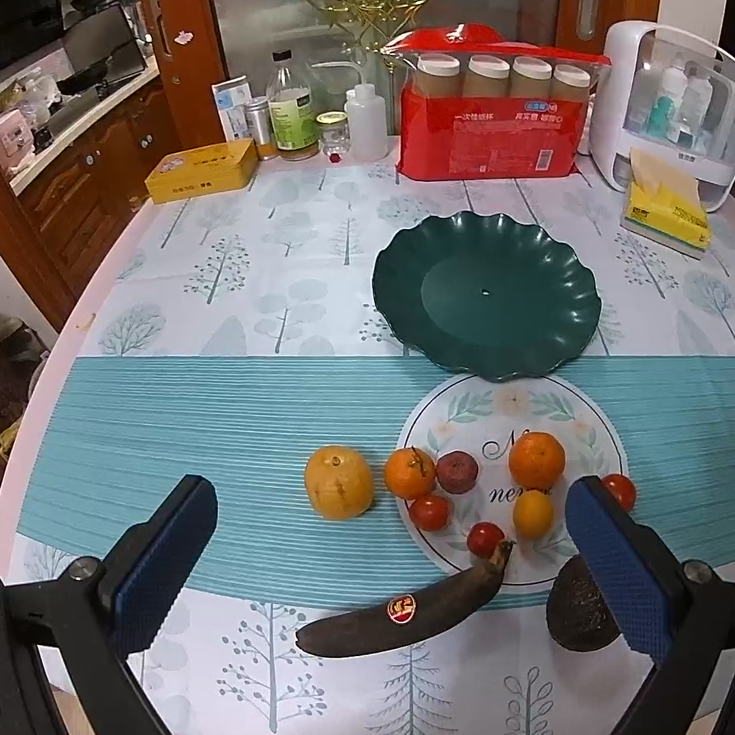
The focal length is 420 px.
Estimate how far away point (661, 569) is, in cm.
6.5
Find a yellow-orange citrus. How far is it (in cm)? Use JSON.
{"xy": [338, 482], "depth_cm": 28.1}
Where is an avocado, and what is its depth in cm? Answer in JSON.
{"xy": [578, 610], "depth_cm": 21.5}
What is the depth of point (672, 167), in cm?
48.0
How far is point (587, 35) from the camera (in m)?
0.520
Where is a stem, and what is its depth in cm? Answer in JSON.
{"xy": [420, 458], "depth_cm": 30.4}
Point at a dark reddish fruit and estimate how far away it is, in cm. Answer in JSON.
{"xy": [456, 471], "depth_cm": 30.6}
